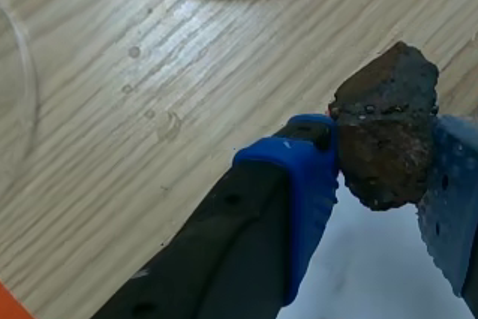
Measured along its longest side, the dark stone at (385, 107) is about 3.4 cm.
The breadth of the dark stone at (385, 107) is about 1.9 cm.
